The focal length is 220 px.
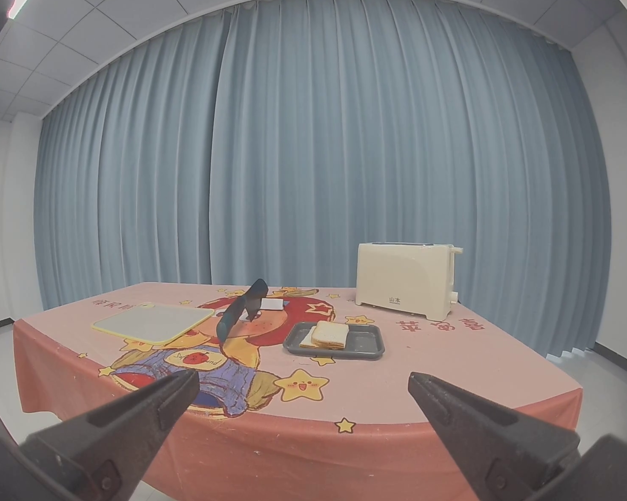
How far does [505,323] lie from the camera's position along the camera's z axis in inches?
46.00

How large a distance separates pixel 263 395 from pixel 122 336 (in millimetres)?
334

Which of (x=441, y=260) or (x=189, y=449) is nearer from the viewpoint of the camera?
(x=189, y=449)

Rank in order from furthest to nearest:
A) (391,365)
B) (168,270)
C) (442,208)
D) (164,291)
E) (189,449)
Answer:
(168,270) > (442,208) > (164,291) > (391,365) > (189,449)

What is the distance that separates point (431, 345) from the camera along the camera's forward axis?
329 mm

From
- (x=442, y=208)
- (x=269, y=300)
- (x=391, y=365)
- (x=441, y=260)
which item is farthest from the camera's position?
(x=442, y=208)

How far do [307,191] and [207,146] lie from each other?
73.4 cm

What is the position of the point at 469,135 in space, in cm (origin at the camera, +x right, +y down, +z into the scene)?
(92.7, -70.0, 108.2)

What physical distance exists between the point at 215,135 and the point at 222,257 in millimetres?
778

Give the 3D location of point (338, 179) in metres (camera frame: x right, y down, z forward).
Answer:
(0.137, -0.394, 1.199)

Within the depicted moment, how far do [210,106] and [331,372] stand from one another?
1652 mm

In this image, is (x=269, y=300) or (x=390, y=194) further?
(x=390, y=194)

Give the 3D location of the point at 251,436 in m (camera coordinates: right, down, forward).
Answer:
(-0.062, 0.187, 0.173)

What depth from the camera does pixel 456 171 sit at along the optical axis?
1.117m

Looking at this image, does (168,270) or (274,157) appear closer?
(274,157)

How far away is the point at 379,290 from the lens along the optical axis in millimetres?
515

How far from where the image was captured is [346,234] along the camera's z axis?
3.968ft

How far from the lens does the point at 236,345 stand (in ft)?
1.126

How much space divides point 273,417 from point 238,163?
1349mm

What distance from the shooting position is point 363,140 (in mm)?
1161

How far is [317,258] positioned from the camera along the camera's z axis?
1.242 metres

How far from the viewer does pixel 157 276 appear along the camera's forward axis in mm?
1425

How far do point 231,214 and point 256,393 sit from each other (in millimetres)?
1228
